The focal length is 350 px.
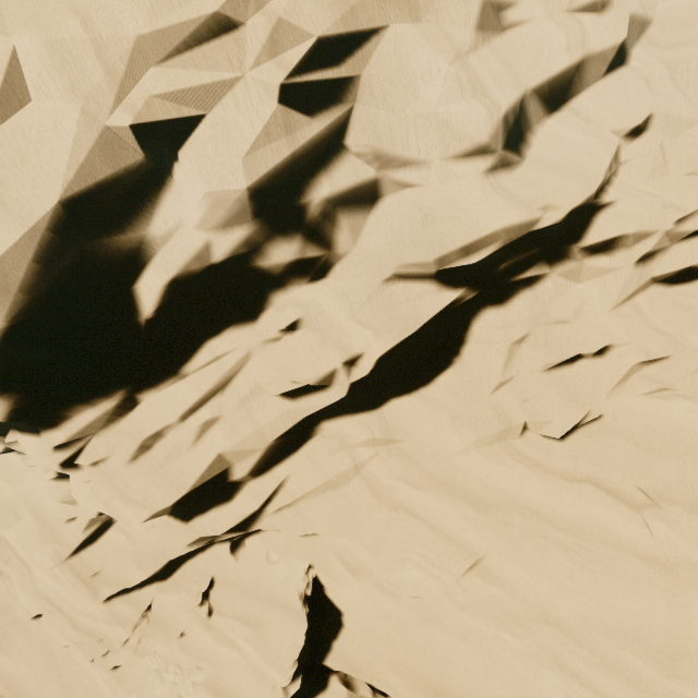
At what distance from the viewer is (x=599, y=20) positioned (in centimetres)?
634

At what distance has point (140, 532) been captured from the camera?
1052cm

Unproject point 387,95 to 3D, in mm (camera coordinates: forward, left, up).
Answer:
(5254, -583, 3817)

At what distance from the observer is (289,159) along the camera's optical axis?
5328mm

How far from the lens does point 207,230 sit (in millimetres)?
5867

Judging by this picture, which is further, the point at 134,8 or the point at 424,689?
the point at 424,689

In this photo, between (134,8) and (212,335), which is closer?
(134,8)

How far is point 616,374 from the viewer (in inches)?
323

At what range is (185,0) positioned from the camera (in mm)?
4324

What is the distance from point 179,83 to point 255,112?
3.34ft

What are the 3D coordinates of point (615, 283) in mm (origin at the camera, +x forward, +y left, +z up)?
(7707, -5889, 1457)

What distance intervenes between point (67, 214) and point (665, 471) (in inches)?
493

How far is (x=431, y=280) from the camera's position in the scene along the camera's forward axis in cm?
666

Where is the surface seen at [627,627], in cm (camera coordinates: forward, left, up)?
(741, -592, -592)

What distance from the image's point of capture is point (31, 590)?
11398 mm

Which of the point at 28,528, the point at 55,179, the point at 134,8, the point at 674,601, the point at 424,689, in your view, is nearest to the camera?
the point at 134,8

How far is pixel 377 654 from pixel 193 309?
9.78 metres

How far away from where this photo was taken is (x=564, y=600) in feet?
25.9

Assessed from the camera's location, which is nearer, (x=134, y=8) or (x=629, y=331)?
(x=134, y=8)

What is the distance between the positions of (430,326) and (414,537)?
5180 millimetres

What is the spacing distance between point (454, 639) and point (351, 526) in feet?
10.8

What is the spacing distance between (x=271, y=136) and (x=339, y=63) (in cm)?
139

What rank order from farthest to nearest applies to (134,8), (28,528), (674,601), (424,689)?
1. (28,528)
2. (424,689)
3. (674,601)
4. (134,8)
